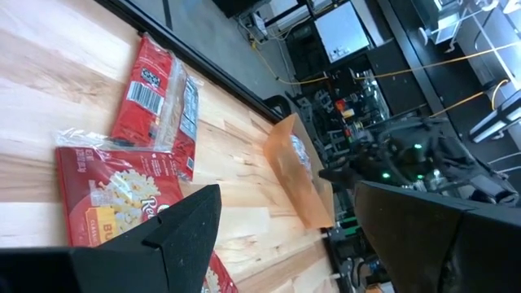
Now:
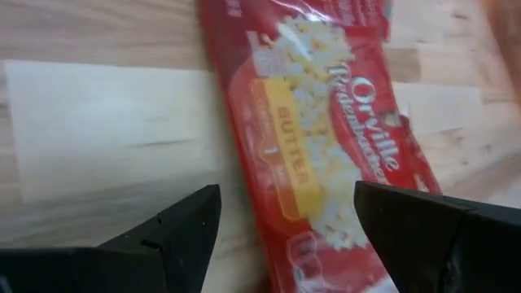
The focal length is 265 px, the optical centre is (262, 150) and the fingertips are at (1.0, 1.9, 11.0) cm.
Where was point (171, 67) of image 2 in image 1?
[30, 201]
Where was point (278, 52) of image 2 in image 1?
[108, 191]
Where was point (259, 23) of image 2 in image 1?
[97, 175]
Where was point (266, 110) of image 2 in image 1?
[95, 226]
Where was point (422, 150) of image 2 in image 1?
[220, 251]
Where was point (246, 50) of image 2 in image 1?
[86, 191]
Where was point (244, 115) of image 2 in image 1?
[79, 230]
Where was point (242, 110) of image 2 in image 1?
[78, 227]
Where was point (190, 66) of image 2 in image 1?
[44, 200]
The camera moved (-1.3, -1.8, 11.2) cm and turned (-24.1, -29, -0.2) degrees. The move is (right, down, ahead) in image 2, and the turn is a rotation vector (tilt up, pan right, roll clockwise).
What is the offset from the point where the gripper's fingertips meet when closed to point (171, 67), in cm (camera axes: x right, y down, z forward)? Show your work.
Same point in image 1: (30, 201)
Lens distortion: small, but there's too little parallax to triangulate reliably
Depth ≈ 10.2 cm
Right of the camera = (x - centre x) × depth / focal length = (171 - 262) × 10.2 / 265 = -3.5 cm
Down from the camera = (y - centre y) × depth / focal length = (67 - 150) × 10.2 / 265 = -3.2 cm
Offset = (right, down, depth) - fingertips = (-3.5, -3.2, 10.2) - (1.0, 1.9, 11.0) = (-4.5, -5.1, -0.8) cm
Between the fingers? no
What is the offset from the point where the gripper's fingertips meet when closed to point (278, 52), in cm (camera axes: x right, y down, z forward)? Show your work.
Same point in image 1: (108, 191)
Lens distortion: small, but there's too little parallax to triangulate reliably
Depth ≈ 12.2 cm
Right of the camera = (x - centre x) × depth / focal length = (278 - 262) × 12.2 / 265 = 0.7 cm
Down from the camera = (y - centre y) × depth / focal length = (52 - 150) × 12.2 / 265 = -4.5 cm
Offset = (right, down, depth) - fingertips = (0.7, -4.5, 12.2) - (1.0, 1.9, 11.0) = (-0.3, -6.4, 1.2) cm
Between the fingers? no
